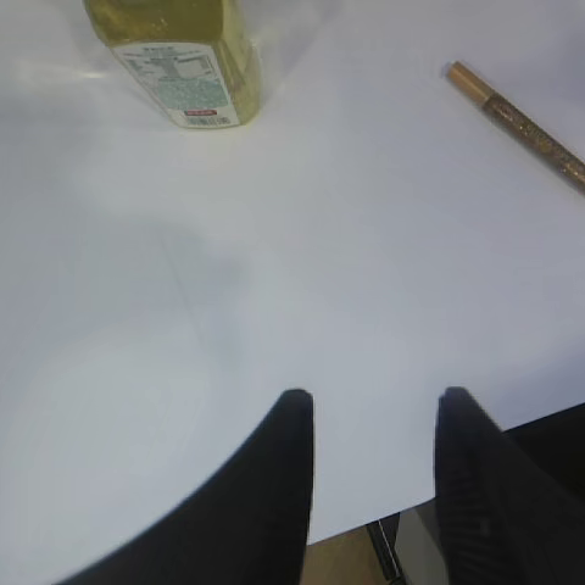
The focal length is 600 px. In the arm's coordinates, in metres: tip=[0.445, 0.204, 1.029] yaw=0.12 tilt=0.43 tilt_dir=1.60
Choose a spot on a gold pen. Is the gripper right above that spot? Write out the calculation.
Gold pen: pixel (491, 102)
Spot straight below the gripper: (351, 346)
Gap right in the picture ≈ 0.088 m
Gap up in the picture ≈ 0.157 m
Picture right, in the arm's axes = (cos(yaw), sin(yaw)) = (cos(0.12), sin(0.12)) = (0.993, 0.120)
Picture up, in the arm's axes = (-sin(yaw), cos(yaw)) = (-0.120, 0.993)
Move = gap right × picture right + gap up × picture up = 0.088 × (0.993, 0.120) + 0.157 × (-0.120, 0.993) = (0.069, 0.166) m
Target = tip + move = (0.445, 0.204) + (0.069, 0.166) = (0.514, 0.370) m
Distance to move = √(0.069² + 0.166²) = 0.180 m
Lined up (within 0.02 m)? 0.180 ≥ 0.02, so no
